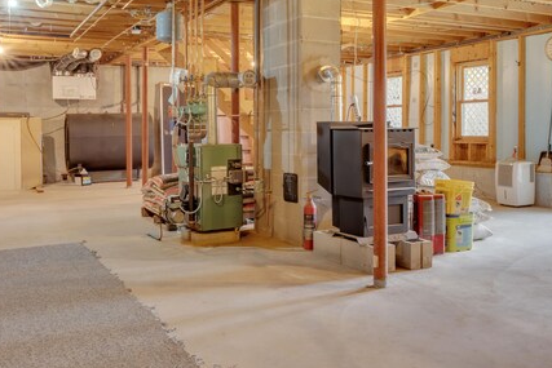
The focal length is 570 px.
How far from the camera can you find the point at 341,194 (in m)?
4.86

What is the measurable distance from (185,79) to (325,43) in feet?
5.37

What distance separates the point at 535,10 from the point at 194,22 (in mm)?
4374

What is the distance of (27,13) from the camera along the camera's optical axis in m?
7.76

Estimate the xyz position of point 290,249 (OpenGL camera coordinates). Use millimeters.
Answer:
(135, -609, -5364)

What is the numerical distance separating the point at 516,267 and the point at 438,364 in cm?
218

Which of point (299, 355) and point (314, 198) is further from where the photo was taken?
point (314, 198)

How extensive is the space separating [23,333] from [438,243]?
11.2 ft

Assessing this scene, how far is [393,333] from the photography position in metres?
3.17

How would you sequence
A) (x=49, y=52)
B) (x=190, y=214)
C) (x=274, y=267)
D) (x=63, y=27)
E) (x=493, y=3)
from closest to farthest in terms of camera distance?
(x=274, y=267) < (x=190, y=214) < (x=493, y=3) < (x=63, y=27) < (x=49, y=52)

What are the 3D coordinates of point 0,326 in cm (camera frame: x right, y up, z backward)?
(-157, -81, -337)

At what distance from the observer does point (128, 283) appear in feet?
14.0

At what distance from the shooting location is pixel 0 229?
6.63 m

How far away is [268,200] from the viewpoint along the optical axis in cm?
605

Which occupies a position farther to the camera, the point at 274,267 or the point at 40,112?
the point at 40,112

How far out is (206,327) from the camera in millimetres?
3310

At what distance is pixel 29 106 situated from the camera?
1209 cm

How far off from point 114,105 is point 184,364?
1089cm

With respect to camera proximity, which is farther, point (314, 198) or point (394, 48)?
point (394, 48)

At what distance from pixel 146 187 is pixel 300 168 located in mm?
2576

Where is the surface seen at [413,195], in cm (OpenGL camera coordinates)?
(119, -10, -496)

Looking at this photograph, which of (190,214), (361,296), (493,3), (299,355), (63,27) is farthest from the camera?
(63,27)

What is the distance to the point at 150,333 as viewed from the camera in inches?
126
